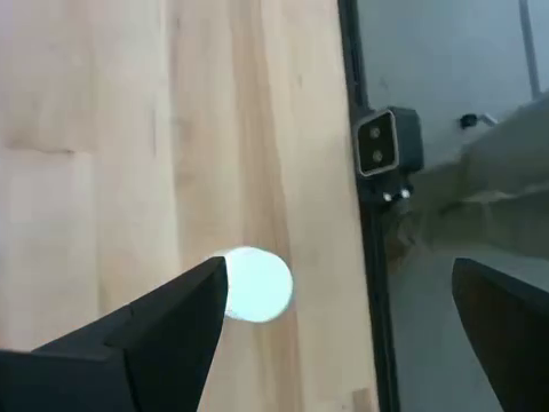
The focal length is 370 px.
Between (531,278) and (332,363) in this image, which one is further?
(531,278)

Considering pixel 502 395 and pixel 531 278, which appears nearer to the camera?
pixel 502 395

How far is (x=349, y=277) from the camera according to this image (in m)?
0.29

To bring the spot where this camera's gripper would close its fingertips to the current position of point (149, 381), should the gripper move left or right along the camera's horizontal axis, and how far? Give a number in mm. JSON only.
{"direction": "left", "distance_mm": 42}

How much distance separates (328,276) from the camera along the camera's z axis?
0.28 m

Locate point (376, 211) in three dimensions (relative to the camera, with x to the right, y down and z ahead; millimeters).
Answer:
(85, 4, 299)

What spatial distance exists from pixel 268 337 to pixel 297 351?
27 millimetres

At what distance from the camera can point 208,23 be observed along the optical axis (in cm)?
27.1

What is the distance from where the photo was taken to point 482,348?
0.09 meters

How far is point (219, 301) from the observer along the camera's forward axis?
9.8cm

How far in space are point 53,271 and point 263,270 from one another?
123 mm

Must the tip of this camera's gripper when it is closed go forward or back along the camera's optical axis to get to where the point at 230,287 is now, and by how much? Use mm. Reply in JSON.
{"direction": "forward", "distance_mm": 80}

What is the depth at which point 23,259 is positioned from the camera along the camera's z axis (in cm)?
21.7

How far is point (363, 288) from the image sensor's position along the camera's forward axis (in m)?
0.29

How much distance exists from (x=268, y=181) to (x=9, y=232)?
0.16m

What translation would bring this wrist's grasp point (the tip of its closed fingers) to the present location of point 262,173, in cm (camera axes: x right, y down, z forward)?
(-2.8, -4.4, 16.5)

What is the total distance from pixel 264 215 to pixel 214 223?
0.120 ft

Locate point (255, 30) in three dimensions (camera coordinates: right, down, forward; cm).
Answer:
(-1.4, -13.3, 28.4)

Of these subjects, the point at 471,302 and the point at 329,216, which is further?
the point at 329,216

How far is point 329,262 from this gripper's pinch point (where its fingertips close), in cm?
17.9

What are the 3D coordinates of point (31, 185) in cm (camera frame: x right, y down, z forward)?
(-13.7, -1.1, 22.2)

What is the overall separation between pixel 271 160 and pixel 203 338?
0.20 meters

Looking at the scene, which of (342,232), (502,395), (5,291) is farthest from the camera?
(342,232)

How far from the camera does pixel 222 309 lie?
3.99 inches

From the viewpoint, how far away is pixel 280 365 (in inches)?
10.30

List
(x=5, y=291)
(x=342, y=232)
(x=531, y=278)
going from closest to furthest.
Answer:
(x=5, y=291)
(x=342, y=232)
(x=531, y=278)

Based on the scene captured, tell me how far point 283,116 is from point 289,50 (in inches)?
2.15
